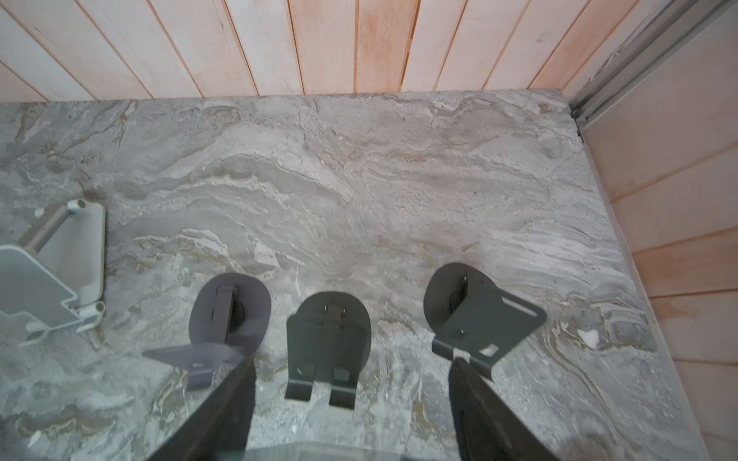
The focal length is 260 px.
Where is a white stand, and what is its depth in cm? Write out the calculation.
Pixel: (62, 300)
Endpoints: (52, 205), (52, 329)
Span in the image = 329 - 205 = 124 px
Physical span ≈ 12.3 cm
Distance from the camera = focal length * physical span / span in the image = 260 * 12.3 / 124 = 25.8 cm
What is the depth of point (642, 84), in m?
0.330
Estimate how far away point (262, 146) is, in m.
0.340
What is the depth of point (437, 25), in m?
0.296
